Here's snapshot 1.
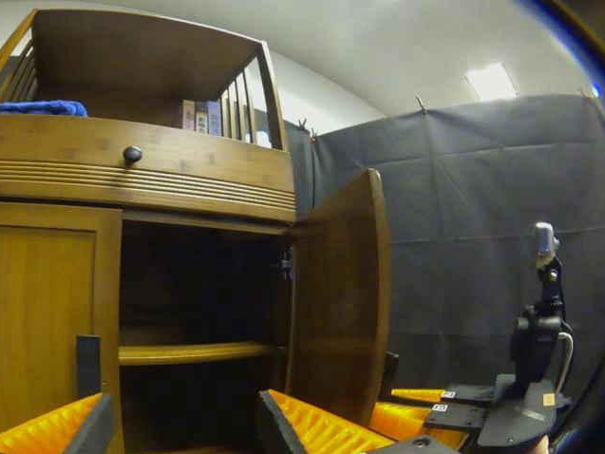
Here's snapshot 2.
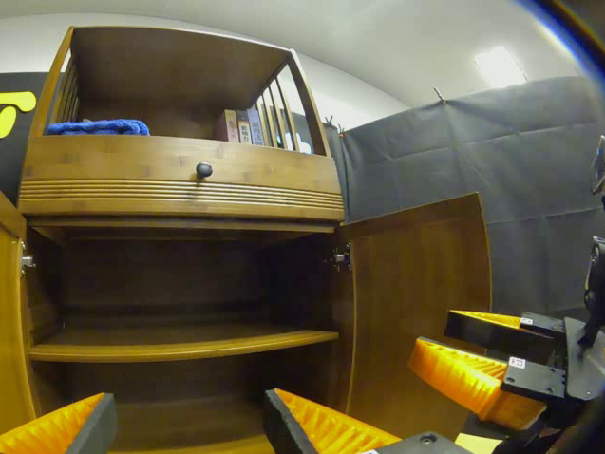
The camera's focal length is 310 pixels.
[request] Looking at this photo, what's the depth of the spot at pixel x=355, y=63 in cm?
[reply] 224
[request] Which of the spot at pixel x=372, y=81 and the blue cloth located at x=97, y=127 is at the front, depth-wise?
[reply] blue cloth located at x=97, y=127
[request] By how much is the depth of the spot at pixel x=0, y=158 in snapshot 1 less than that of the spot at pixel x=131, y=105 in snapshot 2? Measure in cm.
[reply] 53
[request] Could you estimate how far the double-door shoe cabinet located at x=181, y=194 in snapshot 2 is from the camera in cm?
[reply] 43
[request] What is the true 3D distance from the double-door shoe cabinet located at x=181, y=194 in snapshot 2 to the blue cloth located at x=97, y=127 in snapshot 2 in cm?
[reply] 22
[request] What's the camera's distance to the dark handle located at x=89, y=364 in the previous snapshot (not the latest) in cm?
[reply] 25
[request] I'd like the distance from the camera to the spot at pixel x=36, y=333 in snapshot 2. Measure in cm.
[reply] 30
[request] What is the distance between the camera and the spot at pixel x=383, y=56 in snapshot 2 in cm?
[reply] 214
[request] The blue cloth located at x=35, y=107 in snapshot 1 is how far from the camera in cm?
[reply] 31
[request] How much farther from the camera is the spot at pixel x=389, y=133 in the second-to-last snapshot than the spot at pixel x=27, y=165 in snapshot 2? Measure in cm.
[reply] 101
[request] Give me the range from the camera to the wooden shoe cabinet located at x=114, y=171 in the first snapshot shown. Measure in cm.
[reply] 35
